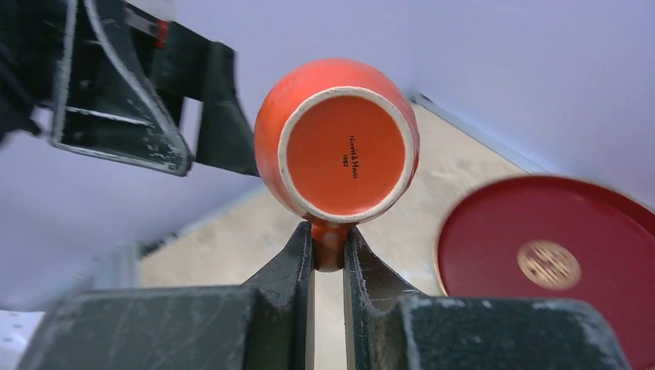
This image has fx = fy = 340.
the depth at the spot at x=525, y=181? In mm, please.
549 mm.
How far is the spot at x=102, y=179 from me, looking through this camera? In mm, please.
It's 617 mm away.
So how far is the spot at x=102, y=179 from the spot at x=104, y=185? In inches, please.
Approximately 0.5 in.
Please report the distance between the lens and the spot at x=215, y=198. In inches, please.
Roughly 29.7 in.
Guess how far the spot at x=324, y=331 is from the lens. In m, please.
It's roughly 0.479 m from the lens.
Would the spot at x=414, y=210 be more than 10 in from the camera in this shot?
Yes.
